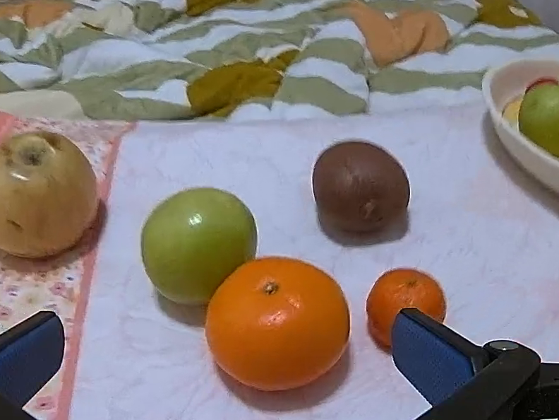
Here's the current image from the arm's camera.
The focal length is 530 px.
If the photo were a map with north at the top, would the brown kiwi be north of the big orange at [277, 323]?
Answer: yes
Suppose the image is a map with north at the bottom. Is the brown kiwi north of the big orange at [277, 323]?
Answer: no
